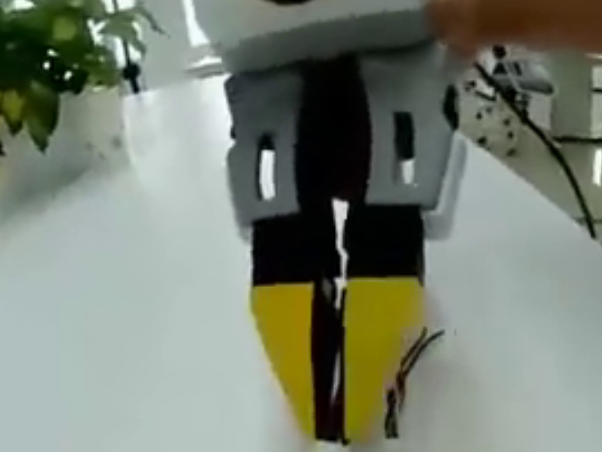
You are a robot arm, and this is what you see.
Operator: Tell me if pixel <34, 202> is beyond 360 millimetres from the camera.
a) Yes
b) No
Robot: a
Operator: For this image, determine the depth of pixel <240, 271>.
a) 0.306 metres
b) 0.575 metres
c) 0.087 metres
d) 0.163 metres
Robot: a
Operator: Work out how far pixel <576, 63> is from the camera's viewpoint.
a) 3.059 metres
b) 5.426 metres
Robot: a
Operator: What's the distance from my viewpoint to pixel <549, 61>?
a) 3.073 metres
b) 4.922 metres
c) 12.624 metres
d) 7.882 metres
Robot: a
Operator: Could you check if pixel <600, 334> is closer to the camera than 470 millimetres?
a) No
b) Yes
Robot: b
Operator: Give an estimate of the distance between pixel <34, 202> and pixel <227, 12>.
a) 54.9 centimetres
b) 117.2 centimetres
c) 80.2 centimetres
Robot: a
